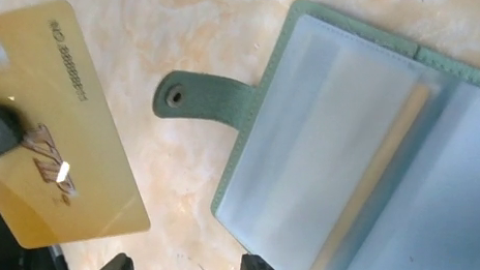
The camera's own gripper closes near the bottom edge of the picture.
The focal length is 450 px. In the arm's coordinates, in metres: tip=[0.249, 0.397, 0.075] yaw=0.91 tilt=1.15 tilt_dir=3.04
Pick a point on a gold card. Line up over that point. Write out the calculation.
Gold card: pixel (41, 125)
Where the gripper would land: (293, 252)
Offset right in the picture ≈ -0.026 m
Offset up in the picture ≈ 0.045 m
Picture right, in the arm's axes = (cos(yaw), sin(yaw)) = (cos(0.91), sin(0.91)) = (0.614, 0.790)
Picture up, in the arm's axes = (-sin(yaw), cos(yaw)) = (-0.790, 0.614)
Move = offset right × picture right + offset up × picture up = -0.026 × (0.614, 0.790) + 0.045 × (-0.790, 0.614) = (-0.052, 0.007) m
New position = tip + move = (0.249, 0.397) + (-0.052, 0.007) = (0.197, 0.404) m
Distance to move = √((-0.052)² + 0.007²) = 0.052 m
Lined up before moving (within 0.02 m)? 0.052 ≥ 0.02, so no
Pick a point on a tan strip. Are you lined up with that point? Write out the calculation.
Tan strip: pixel (373, 182)
Where the gripper would land: (293, 252)
Offset right in the picture ≈ 0.038 m
Offset up in the picture ≈ 0.028 m
Picture right, in the arm's axes = (cos(yaw), sin(yaw)) = (cos(0.91), sin(0.91)) = (0.614, 0.790)
Picture up, in the arm's axes = (-sin(yaw), cos(yaw)) = (-0.790, 0.614)
Move = offset right × picture right + offset up × picture up = 0.038 × (0.614, 0.790) + 0.028 × (-0.790, 0.614) = (0.001, 0.047) m
New position = tip + move = (0.249, 0.397) + (0.001, 0.047) = (0.250, 0.444) m
Distance to move = √(0.001² + 0.047²) = 0.047 m
Lined up (within 0.02 m)? 0.047 ≥ 0.02, so no
